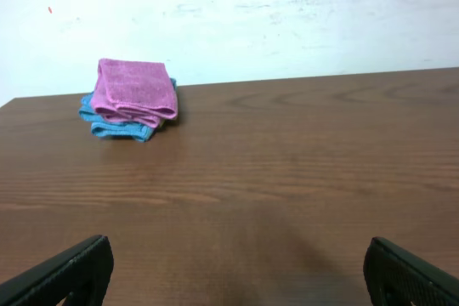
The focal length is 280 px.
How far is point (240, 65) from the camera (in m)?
0.617
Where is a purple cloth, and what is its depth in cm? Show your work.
Pixel: (134, 97)
Edges: (94, 90), (176, 96)
Size in the image = √((176 − 94)² + (96 − 90)²) = 82 px
Physical size ≈ 12.2 cm
Distance from the camera = focal length × physical size ÷ size in the image = 280 × 12.2 ÷ 82 = 41.7 cm
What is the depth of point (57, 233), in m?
0.312
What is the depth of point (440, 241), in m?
0.262
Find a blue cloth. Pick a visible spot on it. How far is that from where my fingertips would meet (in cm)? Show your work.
Where the fingertips would meet: at (232, 251), depth ≈ 9.5 cm
Blue cloth: at (104, 128), depth ≈ 43.5 cm
Forward = object depth − fingertip depth = 43.5 − 9.5 = 34.0 cm
Right of the fingertips ≈ -20.7 cm
Down from the fingertips ≈ -7.3 cm
Distance = √(forward² + right² + down²) = √(34.0² + (-20.7)² + (-7.3)²) = 40.5 cm
